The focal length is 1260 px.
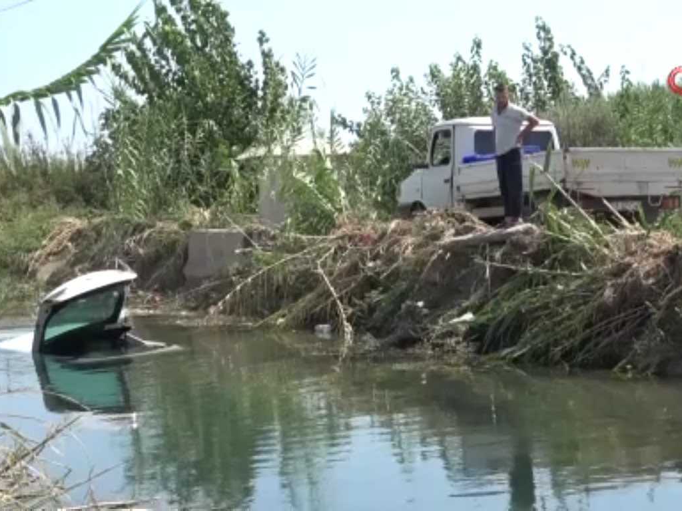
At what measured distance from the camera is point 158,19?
2913cm

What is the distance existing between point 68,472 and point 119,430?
374 cm

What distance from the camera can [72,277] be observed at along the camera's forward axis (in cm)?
2625

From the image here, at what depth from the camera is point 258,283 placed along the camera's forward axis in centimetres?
1992

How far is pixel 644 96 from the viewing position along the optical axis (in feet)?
83.0

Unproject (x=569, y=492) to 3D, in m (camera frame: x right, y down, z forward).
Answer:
(1.51, 1.57, 8.33)

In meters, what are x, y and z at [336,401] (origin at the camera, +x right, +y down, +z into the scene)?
(-0.04, 1.47, 12.69)

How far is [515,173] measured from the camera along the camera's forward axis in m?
15.9

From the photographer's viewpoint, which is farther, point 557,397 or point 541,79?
point 541,79

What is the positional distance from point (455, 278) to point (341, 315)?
189cm

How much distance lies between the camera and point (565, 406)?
456 inches

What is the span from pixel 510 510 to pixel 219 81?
877 inches

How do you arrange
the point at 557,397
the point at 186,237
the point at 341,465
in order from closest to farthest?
the point at 341,465 < the point at 557,397 < the point at 186,237

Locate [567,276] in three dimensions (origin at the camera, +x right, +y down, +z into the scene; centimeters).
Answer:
(252, 23, 1398)

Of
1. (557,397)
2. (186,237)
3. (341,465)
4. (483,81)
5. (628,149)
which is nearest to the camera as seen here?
(341,465)

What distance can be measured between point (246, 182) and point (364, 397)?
500 inches

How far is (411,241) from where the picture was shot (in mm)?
17167

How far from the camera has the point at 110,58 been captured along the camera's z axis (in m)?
6.24

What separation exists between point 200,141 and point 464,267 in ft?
42.3

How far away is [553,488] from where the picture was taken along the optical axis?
27.7 feet

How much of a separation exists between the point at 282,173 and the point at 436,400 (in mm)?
10571

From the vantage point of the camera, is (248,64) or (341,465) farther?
(248,64)
